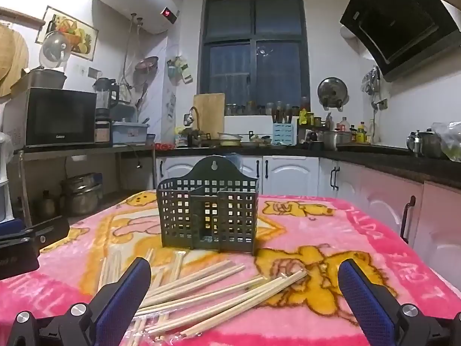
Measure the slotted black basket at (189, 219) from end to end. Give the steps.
Physical size ≈ 17.5 cm
Edge pixels: (203, 249), (210, 156)
Size in pixels = √((210 − 203)² + (249 − 156)²) = 93 px
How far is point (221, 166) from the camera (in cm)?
43.8
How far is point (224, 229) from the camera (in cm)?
38.8
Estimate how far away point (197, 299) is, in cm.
24.8
